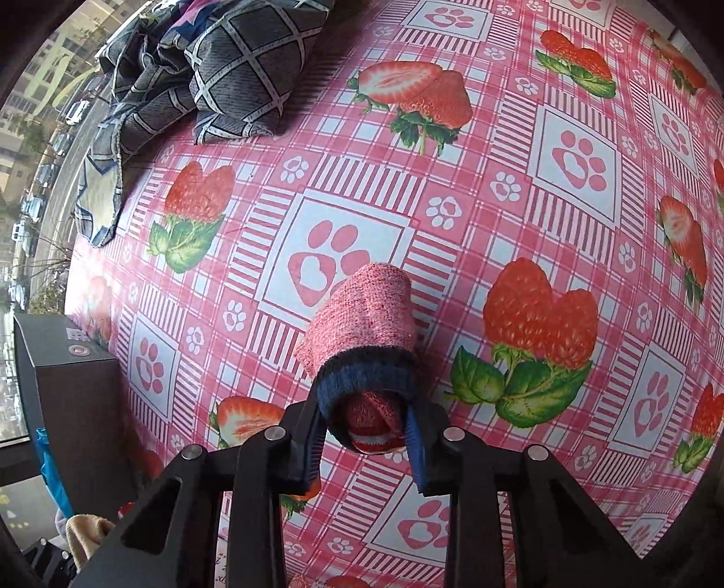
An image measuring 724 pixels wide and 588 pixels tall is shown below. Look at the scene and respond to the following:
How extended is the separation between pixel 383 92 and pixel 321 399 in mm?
183

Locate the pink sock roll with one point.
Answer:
[366, 335]

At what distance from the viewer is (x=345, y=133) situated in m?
0.147

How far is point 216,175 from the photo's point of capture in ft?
0.536

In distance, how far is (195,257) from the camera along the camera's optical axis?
0.165 metres

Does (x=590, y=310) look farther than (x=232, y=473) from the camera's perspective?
Yes

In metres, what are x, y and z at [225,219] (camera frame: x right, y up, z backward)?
(-0.092, 0.059, -0.160)

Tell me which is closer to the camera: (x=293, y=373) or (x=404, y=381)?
(x=404, y=381)

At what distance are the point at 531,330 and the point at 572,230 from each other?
0.212ft

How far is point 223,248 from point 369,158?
0.106 meters

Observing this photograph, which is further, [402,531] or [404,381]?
[402,531]

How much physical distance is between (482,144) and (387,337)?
12.7cm

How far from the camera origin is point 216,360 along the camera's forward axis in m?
0.161

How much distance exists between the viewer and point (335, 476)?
0.146 m

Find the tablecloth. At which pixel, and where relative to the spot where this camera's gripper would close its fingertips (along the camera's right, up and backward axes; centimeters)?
[565,253], offset (11.0, 6.8, 0.6)

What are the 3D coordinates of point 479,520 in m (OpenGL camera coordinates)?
(0.025, -0.045, -0.043)

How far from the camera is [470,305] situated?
0.134m

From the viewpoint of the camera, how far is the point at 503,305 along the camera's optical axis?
0.428ft

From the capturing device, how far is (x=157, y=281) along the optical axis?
0.570 ft
